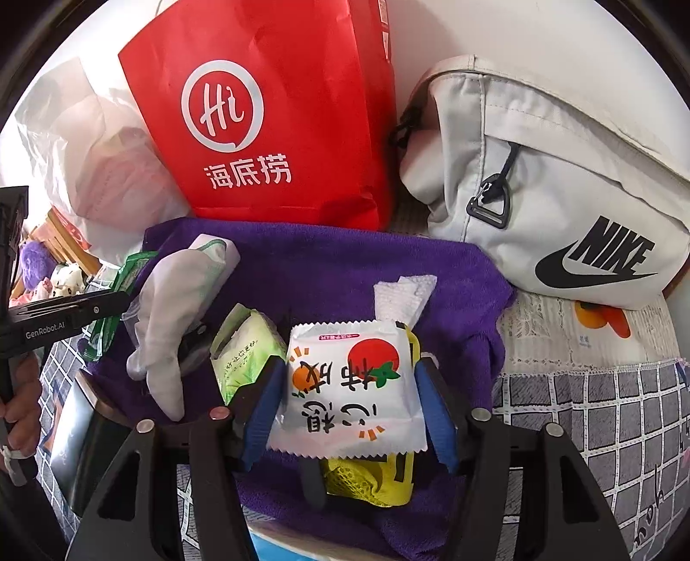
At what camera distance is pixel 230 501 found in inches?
1.57

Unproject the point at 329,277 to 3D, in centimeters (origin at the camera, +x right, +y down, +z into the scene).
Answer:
(-1.8, -1.3, 22.6)

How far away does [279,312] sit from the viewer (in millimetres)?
214

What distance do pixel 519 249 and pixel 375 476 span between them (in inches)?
7.05

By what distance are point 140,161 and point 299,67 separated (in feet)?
0.810

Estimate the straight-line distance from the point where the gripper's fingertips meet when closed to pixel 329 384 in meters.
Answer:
0.026

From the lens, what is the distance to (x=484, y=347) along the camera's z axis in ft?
0.473

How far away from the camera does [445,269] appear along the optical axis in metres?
0.195

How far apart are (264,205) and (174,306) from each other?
12.1 centimetres

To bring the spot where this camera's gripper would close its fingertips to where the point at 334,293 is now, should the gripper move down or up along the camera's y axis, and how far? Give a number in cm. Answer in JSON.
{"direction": "up", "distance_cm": 3.6}

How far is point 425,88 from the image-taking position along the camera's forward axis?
0.508 feet

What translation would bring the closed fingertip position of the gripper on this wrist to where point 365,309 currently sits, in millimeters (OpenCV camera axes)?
(10, -24, 75)

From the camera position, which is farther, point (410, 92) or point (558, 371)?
point (410, 92)

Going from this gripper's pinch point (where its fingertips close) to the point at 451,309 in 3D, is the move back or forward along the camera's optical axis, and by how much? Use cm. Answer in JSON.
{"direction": "forward", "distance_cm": 4.7}

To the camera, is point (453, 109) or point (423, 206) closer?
point (453, 109)

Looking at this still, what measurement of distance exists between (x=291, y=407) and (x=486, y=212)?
0.576 feet

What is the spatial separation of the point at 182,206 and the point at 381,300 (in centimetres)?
27.6

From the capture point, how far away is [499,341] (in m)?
0.145

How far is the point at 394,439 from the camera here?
0.097 m

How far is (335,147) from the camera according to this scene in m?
0.170

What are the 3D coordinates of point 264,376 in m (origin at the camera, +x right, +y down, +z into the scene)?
(-0.033, 0.032, 0.094)

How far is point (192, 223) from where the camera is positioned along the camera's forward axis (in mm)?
264

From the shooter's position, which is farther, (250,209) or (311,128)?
(250,209)

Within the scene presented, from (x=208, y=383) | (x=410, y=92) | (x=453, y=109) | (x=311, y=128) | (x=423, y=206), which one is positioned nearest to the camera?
(x=453, y=109)

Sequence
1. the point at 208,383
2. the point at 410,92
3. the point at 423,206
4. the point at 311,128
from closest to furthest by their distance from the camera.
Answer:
1. the point at 311,128
2. the point at 208,383
3. the point at 410,92
4. the point at 423,206

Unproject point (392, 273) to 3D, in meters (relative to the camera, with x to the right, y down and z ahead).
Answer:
(0.034, -0.016, 0.213)

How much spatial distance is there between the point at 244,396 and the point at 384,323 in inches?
2.72
